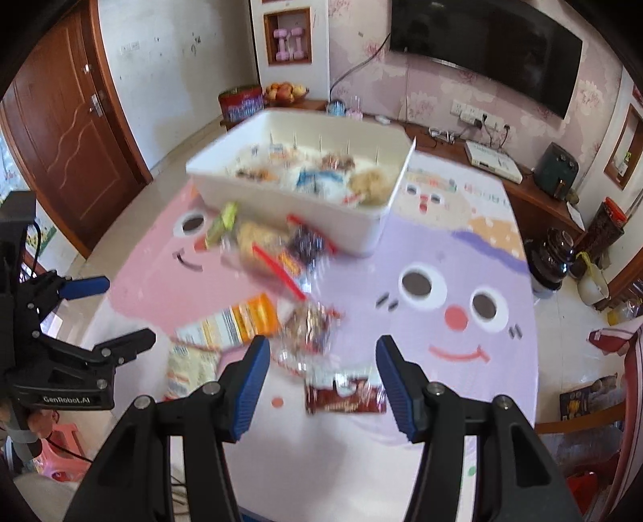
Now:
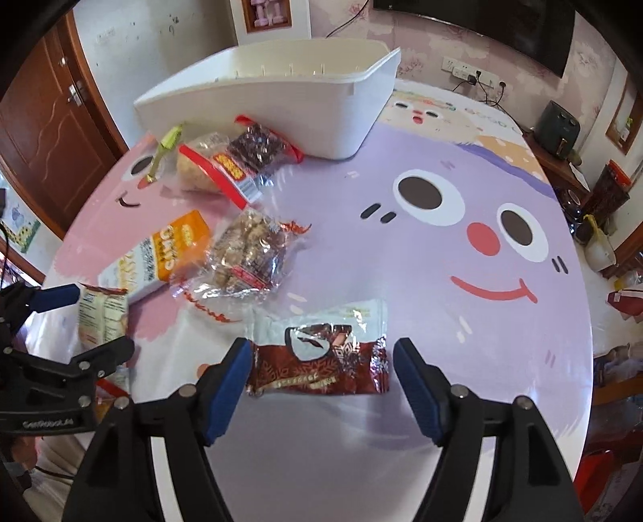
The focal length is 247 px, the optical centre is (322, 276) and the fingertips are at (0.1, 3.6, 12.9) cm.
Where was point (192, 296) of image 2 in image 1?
[276, 359]
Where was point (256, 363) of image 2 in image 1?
[315, 397]
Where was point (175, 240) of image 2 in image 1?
[254, 317]
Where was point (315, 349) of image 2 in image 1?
[348, 390]
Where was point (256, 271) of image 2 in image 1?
[315, 344]
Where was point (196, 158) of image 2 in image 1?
[265, 258]
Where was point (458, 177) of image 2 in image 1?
[446, 268]
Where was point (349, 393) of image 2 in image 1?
[365, 413]
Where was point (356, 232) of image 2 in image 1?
[372, 316]
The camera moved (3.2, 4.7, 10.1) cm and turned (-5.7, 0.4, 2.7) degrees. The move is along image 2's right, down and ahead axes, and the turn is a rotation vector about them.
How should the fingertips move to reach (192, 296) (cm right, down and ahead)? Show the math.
Match in image 1: (276, 359)
Lens distortion: too large to triangulate
Estimated depth ≈ 13.0 cm
Right of the camera ≈ -7.6 cm
Down from the camera ≈ 1.2 cm
Offset = (right, down, depth) − fingertips = (-7.6, 1.2, 13.0) − (0.1, 3.6, 12.9) = (-7.7, -2.4, 0.1) cm
Between the fingers? no
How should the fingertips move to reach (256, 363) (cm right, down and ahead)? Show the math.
Match in image 1: (315, 397)
Lens distortion: too large to triangulate
Estimated depth ≈ 12.0 cm
Right of the camera ≈ -3.4 cm
Down from the camera ≈ 4.5 cm
Offset = (right, down, depth) − fingertips = (-3.4, 4.5, 12.0) − (0.1, 3.6, 12.9) = (-3.5, 0.9, -0.9) cm
Between the fingers? maybe
